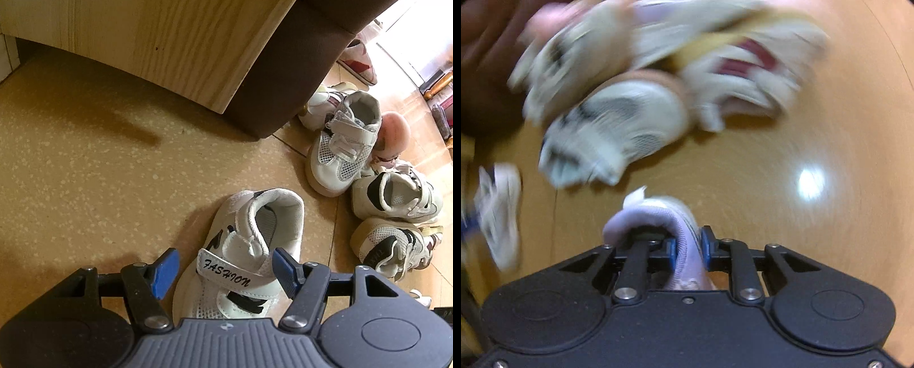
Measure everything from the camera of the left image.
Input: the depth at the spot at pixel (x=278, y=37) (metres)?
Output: 0.166 m
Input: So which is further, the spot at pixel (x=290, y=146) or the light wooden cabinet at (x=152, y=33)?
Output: the spot at pixel (x=290, y=146)
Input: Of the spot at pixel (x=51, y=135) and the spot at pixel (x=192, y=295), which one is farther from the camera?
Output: the spot at pixel (x=51, y=135)
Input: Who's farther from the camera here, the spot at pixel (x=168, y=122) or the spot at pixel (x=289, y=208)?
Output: the spot at pixel (x=168, y=122)
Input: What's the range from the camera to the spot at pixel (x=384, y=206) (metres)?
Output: 0.236 m
